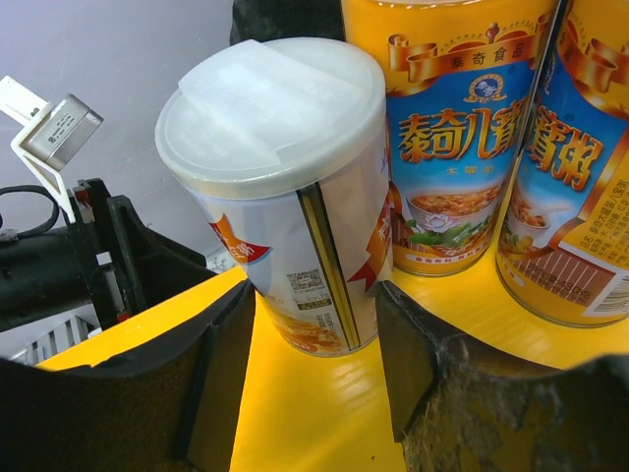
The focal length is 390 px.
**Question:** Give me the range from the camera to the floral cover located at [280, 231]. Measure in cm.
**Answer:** No floral cover in view, so I can't say.

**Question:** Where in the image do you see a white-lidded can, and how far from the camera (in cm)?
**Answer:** [280, 188], 9.5 cm

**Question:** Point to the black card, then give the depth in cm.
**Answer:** I can't tell, because I don't see any black card.

